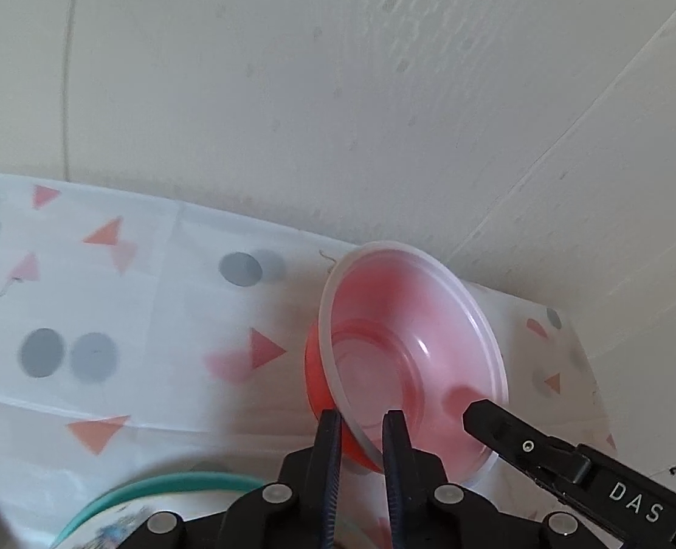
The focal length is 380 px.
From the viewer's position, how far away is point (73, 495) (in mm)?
126

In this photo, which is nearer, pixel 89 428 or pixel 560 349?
pixel 89 428

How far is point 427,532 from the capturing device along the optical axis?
63 millimetres

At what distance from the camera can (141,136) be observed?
23.6cm

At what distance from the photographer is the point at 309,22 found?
0.194 meters

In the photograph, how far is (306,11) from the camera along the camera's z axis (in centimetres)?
18.8

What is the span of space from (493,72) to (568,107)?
82 mm

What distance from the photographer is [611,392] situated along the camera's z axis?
2.551ft

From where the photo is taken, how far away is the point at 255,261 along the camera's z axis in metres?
0.266

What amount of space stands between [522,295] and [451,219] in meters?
0.218

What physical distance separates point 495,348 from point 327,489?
0.458ft

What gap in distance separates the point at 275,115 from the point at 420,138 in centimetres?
11.3

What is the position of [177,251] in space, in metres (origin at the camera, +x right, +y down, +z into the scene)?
(-0.111, -0.018, 0.244)

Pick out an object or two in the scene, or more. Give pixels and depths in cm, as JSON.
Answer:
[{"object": "translucent bowl", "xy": [411, 361], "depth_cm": 20.0}]

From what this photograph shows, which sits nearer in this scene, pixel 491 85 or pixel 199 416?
pixel 199 416

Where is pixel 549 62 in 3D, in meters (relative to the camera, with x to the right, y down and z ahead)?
(0.154, -0.168, 0.217)

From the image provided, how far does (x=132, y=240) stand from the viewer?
23.3 cm

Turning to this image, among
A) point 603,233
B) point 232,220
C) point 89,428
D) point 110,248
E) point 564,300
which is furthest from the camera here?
point 564,300
